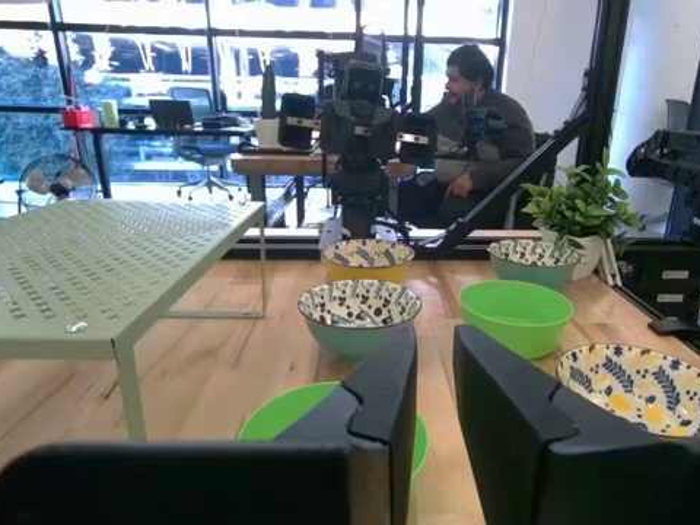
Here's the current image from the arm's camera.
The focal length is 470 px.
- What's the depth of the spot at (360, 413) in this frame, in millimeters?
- 65mm
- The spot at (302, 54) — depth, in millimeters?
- 3435mm
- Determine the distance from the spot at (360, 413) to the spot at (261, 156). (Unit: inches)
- 75.6in
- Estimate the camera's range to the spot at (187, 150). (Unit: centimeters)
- 357.0cm
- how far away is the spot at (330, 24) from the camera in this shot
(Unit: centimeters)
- 337.1cm
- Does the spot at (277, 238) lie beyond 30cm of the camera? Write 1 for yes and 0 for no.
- 1
